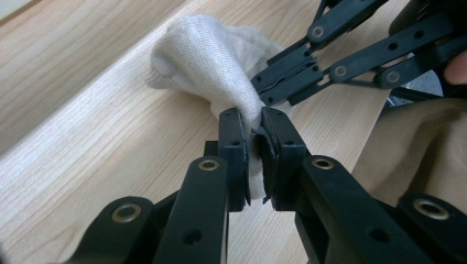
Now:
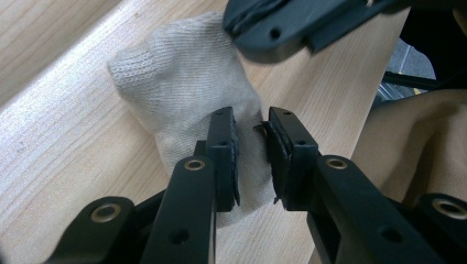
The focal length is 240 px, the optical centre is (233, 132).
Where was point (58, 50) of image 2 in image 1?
[137, 36]
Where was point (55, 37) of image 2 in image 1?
[136, 26]
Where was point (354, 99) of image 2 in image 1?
[368, 99]
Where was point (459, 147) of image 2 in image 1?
[459, 148]
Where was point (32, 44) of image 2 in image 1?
[119, 30]
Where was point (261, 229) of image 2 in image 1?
hidden
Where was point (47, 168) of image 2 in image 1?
[126, 128]
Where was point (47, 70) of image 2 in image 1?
[129, 51]
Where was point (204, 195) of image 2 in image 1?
on the gripper
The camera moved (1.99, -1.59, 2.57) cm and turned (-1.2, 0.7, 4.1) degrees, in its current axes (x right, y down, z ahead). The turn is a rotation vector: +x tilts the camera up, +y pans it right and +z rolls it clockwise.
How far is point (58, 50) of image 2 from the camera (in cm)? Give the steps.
In image 1: (137, 36)
Lens distortion: small
Corrected for the turn = (137, 36) rotated by (1.2, -0.7, -4.1) degrees = (126, 37)
Shift in x = 126 - 58 = 68 px
Pixels from centre = 126 - 233 = -107 px
Depth = (focal length * move right - pixels from centre * move ahead) / shift = (240 * 1.99 - (-107) * 2.57) / 68 = (477.6 - (-274.99)) / 68 = 752.59 / 68 = 11.1 cm
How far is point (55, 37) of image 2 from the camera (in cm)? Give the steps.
In image 1: (136, 26)
Lens distortion: small
Corrected for the turn = (136, 26) rotated by (1.2, -0.7, -4.1) degrees = (124, 27)
Shift in x = 124 - 55 = 69 px
Pixels from centre = 124 - 233 = -109 px
Depth = (focal length * move right - pixels from centre * move ahead) / shift = (240 * 1.99 - (-109) * 2.57) / 69 = (477.6 - (-280.13)) / 69 = 757.73 / 69 = 11.0 cm
